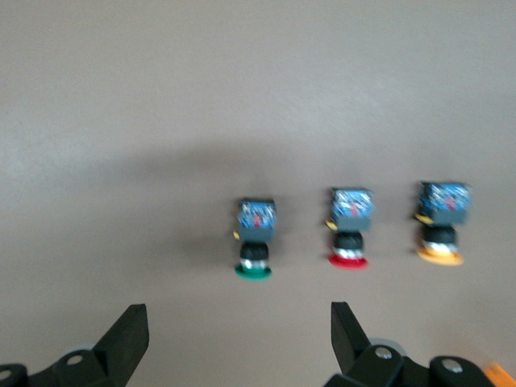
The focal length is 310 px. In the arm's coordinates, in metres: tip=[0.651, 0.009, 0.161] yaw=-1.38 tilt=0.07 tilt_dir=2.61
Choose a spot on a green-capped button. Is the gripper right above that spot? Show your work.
Green-capped button: at (255, 237)
Where the gripper would land: (254, 231)
Gap right in the picture ≈ 0.002 m
Gap up in the picture ≈ -0.005 m
Picture right, in the arm's axes = (cos(yaw), sin(yaw)) = (cos(-1.38), sin(-1.38)) = (0.190, -0.982)
Picture up, in the arm's axes = (-sin(yaw), cos(yaw)) = (0.982, 0.190)
Move = gap right * picture right + gap up * picture up = 0.002 * (0.190, -0.982) + (-0.005) * (0.982, 0.190) = (-0.005, -0.003) m
Goal = tip + move = (0.651, 0.009) + (-0.005, -0.003) = (0.646, 0.006) m
Distance to move = sqrt((-0.005)^2 + (-0.003)^2) = 0.006 m
Lined up (within 0.02 m)? 0.006 < 0.02, so yes
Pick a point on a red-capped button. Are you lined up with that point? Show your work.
Red-capped button: at (351, 225)
Where the gripper would land: (254, 231)
Gap right in the picture ≈ 0.092 m
Gap up in the picture ≈ 0.007 m
Picture right, in the arm's axes = (cos(yaw), sin(yaw)) = (cos(-1.38), sin(-1.38)) = (0.190, -0.982)
Picture up, in the arm's axes = (-sin(yaw), cos(yaw)) = (0.982, 0.190)
Move = gap right * picture right + gap up * picture up = 0.092 * (0.190, -0.982) + 0.007 * (0.982, 0.190) = (0.024, -0.089) m
Goal = tip + move = (0.651, 0.009) + (0.024, -0.089) = (0.675, -0.080) m
Distance to move = sqrt(0.024^2 + (-0.089)^2) = 0.092 m
Lined up (within 0.02 m)? 0.092 >= 0.02, so no
